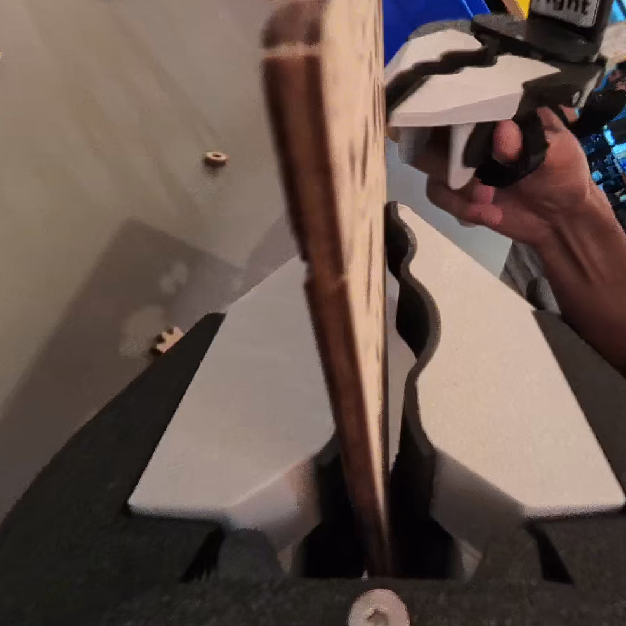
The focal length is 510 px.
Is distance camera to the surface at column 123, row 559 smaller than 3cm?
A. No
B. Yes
A. No
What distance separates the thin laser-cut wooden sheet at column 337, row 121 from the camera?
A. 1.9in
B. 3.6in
A. 1.9in
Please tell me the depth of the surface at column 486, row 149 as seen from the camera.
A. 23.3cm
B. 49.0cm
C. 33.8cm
A. 23.3cm
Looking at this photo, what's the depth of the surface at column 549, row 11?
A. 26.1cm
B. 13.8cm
A. 26.1cm
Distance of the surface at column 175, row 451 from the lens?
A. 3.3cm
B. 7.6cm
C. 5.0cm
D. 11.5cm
B. 7.6cm
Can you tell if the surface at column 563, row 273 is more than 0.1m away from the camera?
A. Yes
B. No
A. Yes
